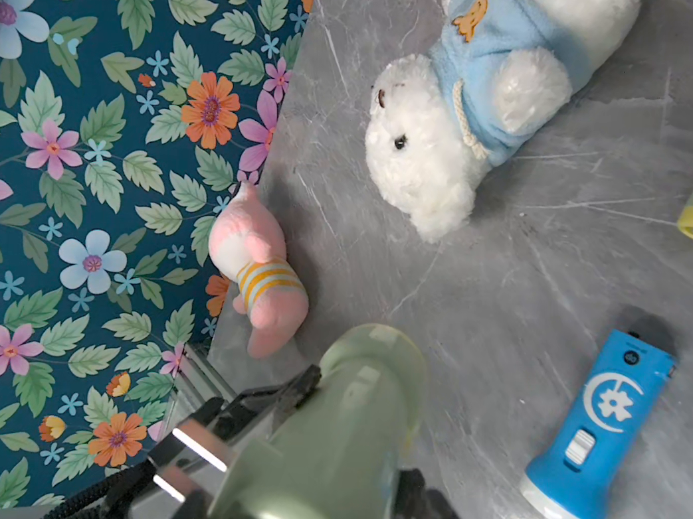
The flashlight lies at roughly 9.8 centimeters from the camera.
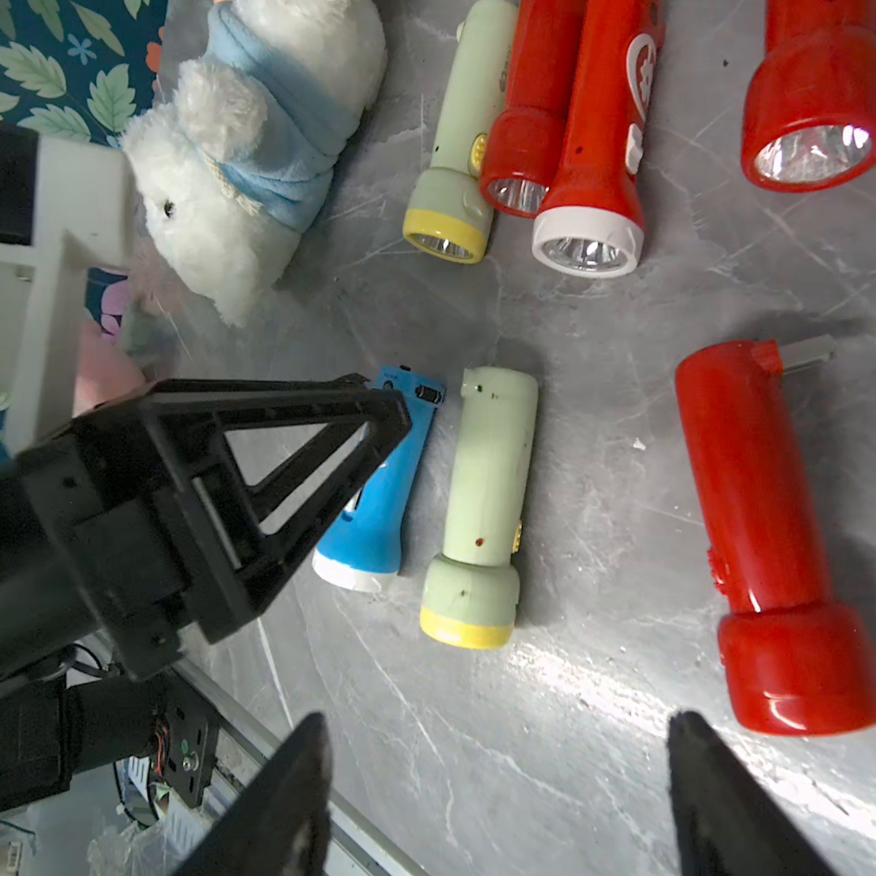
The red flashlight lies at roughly 17.9 centimeters from the camera.
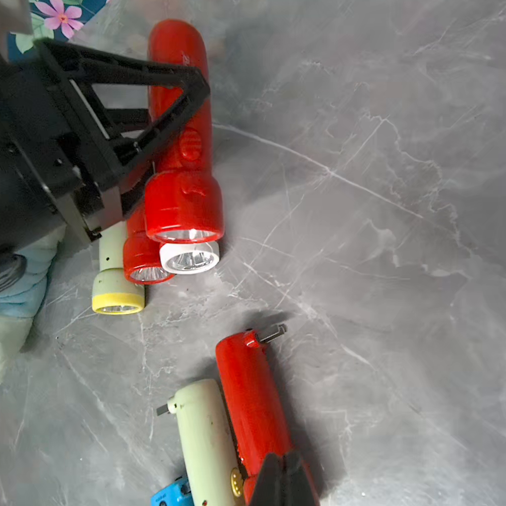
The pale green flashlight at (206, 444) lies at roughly 24.4 centimeters from the camera.
